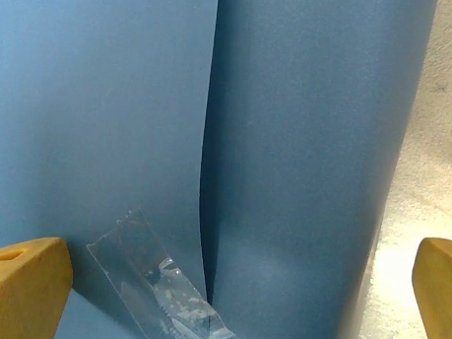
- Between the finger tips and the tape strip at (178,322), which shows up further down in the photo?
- The tape strip at (178,322).
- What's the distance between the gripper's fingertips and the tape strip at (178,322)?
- 24 mm.
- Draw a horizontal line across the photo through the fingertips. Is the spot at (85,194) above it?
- Yes.
